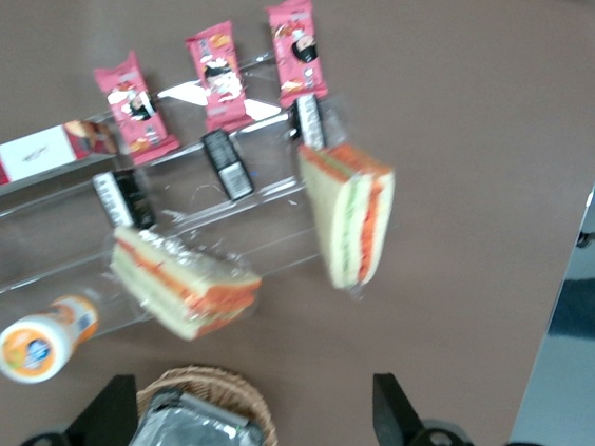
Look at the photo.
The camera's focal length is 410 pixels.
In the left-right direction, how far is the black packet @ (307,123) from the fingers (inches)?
It's 1.2 inches to the right.
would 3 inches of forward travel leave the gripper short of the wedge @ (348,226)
yes
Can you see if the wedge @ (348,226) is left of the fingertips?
no
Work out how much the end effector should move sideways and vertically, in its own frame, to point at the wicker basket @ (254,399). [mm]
Move 33 millimeters to the left and 220 millimeters down.
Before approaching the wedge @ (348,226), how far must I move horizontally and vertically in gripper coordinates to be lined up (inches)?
The sideways and vertical offset from the gripper's axis to the wedge @ (348,226) is 2.5 inches to the right and 1.5 inches up.
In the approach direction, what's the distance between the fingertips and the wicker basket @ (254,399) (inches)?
Approx. 15.0 inches.
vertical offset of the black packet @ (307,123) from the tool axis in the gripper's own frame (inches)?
The TCP, moving up or down in the gripper's frame to center on the black packet @ (307,123), needs to go 5.3 inches up.
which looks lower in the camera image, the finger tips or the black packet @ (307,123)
The finger tips are lower in the camera image.
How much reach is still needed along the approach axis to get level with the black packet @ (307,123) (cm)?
27.5 centimeters more.
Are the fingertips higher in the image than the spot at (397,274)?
No.
